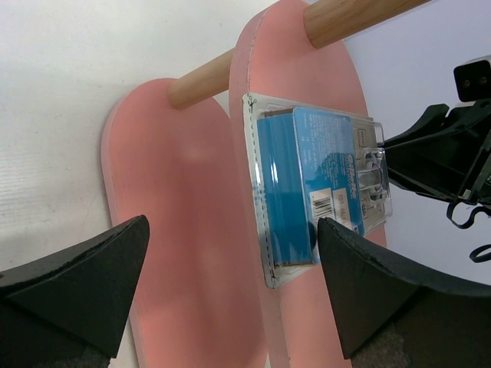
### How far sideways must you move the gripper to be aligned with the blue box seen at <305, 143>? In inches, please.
right by 1.4

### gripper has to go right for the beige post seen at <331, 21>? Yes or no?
yes

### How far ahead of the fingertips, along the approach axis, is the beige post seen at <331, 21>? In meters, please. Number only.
0.131

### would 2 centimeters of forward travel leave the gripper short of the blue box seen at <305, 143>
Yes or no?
yes

